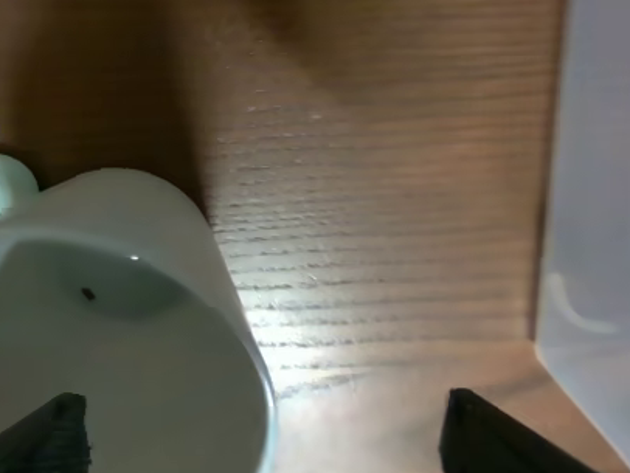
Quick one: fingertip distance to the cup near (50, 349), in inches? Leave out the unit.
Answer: 3.0
